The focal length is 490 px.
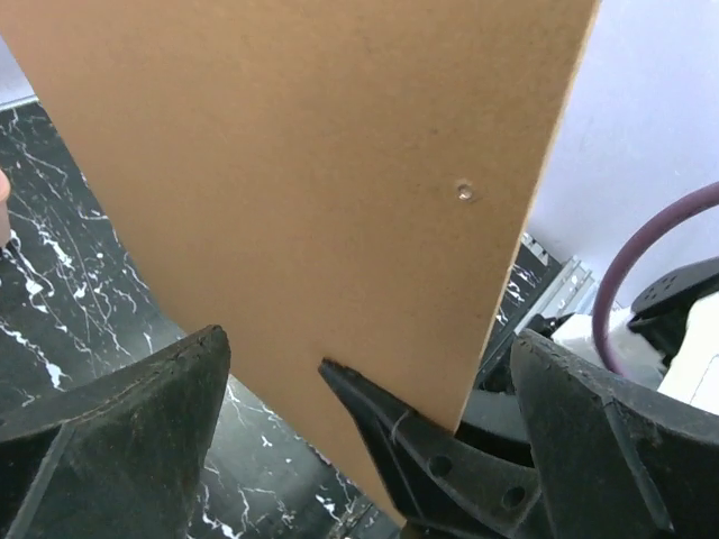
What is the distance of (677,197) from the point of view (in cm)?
75.9

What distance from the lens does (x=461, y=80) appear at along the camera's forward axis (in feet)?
0.280

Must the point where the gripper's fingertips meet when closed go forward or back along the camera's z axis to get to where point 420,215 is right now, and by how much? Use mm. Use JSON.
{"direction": "back", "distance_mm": 33}

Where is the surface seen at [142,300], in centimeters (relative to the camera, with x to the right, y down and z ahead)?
(-26.9, 3.9, 61.0)

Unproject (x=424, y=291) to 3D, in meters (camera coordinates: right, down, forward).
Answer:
(0.019, 0.006, 0.138)

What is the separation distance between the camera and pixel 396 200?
11.8 cm

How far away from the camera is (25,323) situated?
0.550 meters

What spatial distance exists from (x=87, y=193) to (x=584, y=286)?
2.784ft

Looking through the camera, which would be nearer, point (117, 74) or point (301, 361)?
point (117, 74)

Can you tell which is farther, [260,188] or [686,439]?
[260,188]

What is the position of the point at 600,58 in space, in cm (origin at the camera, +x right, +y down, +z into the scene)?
(37.1, -32.4, 73.0)

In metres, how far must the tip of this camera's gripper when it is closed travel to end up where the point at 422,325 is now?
0.018

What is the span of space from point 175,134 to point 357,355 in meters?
0.112

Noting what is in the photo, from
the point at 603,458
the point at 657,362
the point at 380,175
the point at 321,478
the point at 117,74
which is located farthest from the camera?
the point at 321,478

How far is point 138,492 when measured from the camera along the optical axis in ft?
0.299

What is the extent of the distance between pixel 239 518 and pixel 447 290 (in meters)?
0.508

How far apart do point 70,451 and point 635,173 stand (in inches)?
35.04

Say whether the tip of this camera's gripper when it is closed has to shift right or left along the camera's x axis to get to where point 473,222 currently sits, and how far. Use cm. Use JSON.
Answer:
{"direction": "right", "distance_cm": 2.3}

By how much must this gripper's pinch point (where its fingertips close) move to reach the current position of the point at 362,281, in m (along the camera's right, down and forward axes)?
(-0.002, -0.015, 0.009)

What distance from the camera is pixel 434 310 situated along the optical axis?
0.141 m

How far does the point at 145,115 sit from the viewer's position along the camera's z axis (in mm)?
192

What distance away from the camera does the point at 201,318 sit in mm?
370

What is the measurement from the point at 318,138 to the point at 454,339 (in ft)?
0.230

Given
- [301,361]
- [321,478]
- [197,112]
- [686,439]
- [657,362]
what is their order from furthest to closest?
[321,478]
[657,362]
[301,361]
[197,112]
[686,439]

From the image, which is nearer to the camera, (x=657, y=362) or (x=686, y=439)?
(x=686, y=439)

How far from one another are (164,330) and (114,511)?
1.823 ft

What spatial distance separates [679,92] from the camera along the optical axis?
2.252 ft
